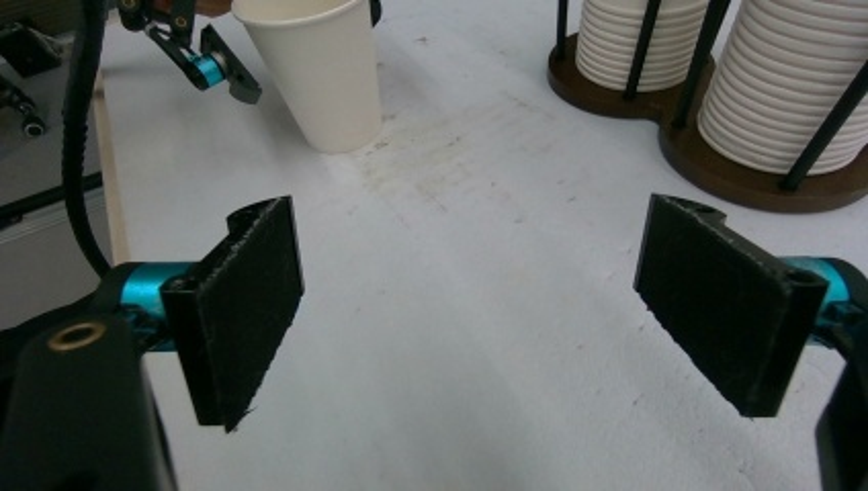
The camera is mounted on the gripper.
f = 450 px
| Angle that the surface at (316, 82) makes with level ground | 83° |
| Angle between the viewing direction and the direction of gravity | 40° |
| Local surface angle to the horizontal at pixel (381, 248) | 0° |
